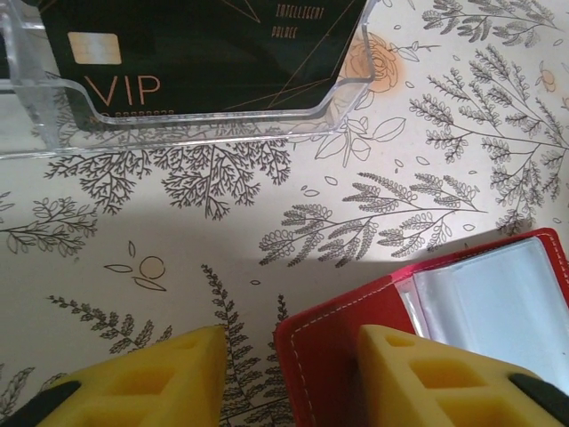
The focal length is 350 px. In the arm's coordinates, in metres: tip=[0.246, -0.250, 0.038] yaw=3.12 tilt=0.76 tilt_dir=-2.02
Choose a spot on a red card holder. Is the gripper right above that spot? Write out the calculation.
Red card holder: pixel (315, 340)
Going straight down, the gripper lands at: (291, 340)
Offset right in the picture ≈ 0.007 m
Offset up in the picture ≈ 0.000 m
Picture right, in the arm's axes = (cos(yaw), sin(yaw)) = (cos(3.12), sin(3.12)) = (-1.000, 0.022)
Picture up, in the arm's axes = (-sin(yaw), cos(yaw)) = (-0.022, -1.000)
Move = offset right × picture right + offset up × picture up = 0.007 × (-1.000, 0.022) + 0.000 × (-0.022, -1.000) = (-0.007, 0.000) m
Goal = tip + move = (0.246, -0.250) + (-0.007, 0.000) = (0.239, -0.250) m
Length of the move = √((-0.007)² + 0.000²) = 0.007 m
Lined up (within 0.02 m)? 0.007 < 0.02, so yes
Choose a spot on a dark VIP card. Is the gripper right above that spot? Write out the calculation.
Dark VIP card: pixel (145, 57)
Going straight down, the gripper lands at: (291, 340)
Offset right in the picture ≈ -0.044 m
Offset up in the picture ≈ 0.076 m
Picture right, in the arm's axes = (cos(yaw), sin(yaw)) = (cos(3.12), sin(3.12)) = (-1.000, 0.022)
Picture up, in the arm's axes = (-sin(yaw), cos(yaw)) = (-0.022, -1.000)
Move = offset right × picture right + offset up × picture up = -0.044 × (-1.000, 0.022) + 0.076 × (-0.022, -1.000) = (0.042, -0.077) m
Goal = tip + move = (0.246, -0.250) + (0.042, -0.077) = (0.288, -0.327) m
Length of the move = √(0.042² + (-0.077)²) = 0.088 m
Lined up (within 0.02 m)? 0.088 ≥ 0.02, so no
